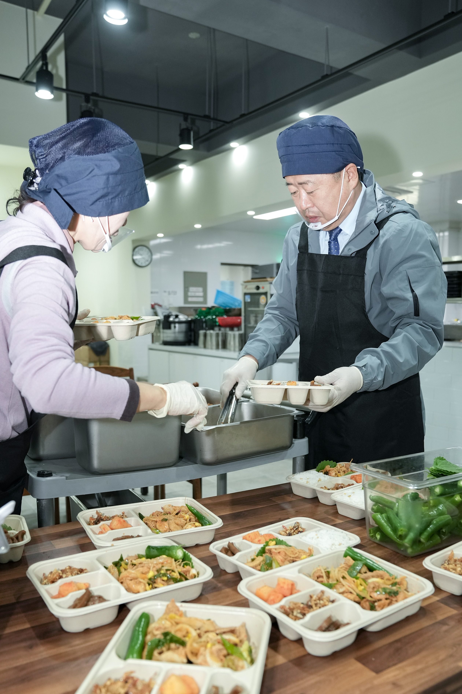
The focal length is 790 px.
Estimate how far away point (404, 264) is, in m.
1.889
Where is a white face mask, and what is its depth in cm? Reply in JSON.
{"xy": [337, 216], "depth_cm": 197.6}
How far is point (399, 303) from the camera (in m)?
1.897
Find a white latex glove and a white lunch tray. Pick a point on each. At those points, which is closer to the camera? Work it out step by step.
White latex glove: at (183, 404), depth ≈ 153.1 cm
White lunch tray: at (335, 610), depth ≈ 122.4 cm
Comparison: 122.4 < 153.1
Closer: white lunch tray
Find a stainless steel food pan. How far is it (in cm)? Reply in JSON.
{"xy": [240, 434], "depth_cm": 186.5}
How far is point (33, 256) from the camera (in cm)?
134.1
